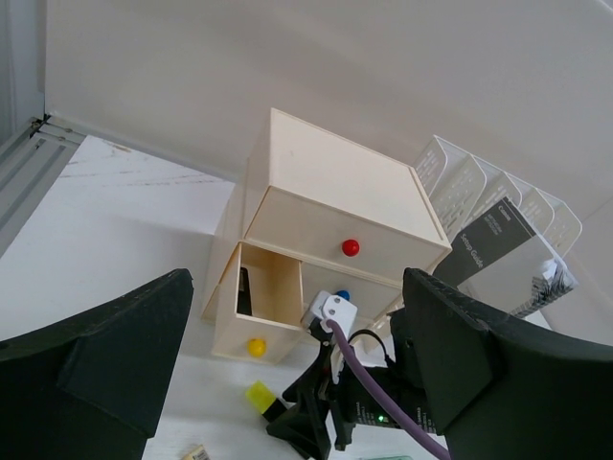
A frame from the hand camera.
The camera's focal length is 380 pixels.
Operator: Which of the cream drawer box near <320, 192> or the yellow cap near <261, 397> is nearest the gripper's fingertips?
Robot: cream drawer box
